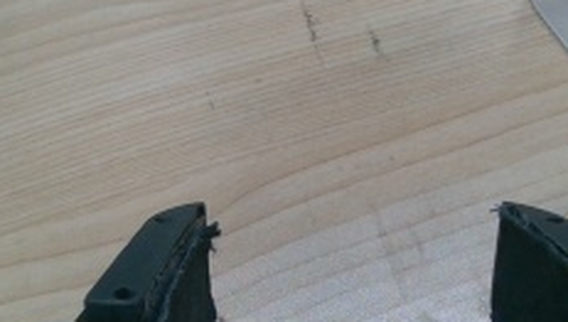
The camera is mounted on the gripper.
Query: How far is the point at column 493, row 185 from where the picture was taken in mm?
Result: 160 millimetres
Query: Any idea how far the point at column 402, row 126 is from the point at column 475, row 97 in mm?
Result: 27 millimetres
Query: What's the distance between the point at column 197, row 102 and the point at column 556, row 205 in mm?
Result: 124 millimetres
Query: Could you estimate how far the point at column 197, row 102 is from the camera in mm?
Result: 197 millimetres
Query: Is the point at column 556, row 205 farther from the camera than the point at column 532, row 65?
Result: no
